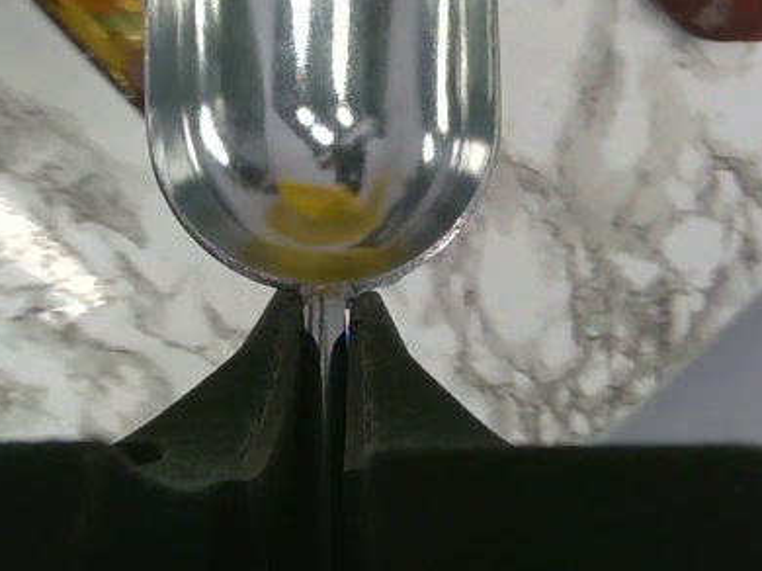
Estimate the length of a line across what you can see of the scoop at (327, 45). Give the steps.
True size ≈ 5.6 cm
Endpoints: (147, 45), (495, 45)
Apparent size = 495 - 147 = 348 px
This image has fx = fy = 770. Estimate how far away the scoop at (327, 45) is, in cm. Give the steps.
Depth = focal length * true size / apparent size = 770 * 5.6 / 348 = 12.4 cm
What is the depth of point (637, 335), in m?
0.460
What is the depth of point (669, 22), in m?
0.384
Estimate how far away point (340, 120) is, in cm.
12.4
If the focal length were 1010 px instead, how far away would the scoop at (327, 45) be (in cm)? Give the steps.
Depth = focal length * true size / apparent size = 1010 * 5.6 / 348 = 16.3 cm
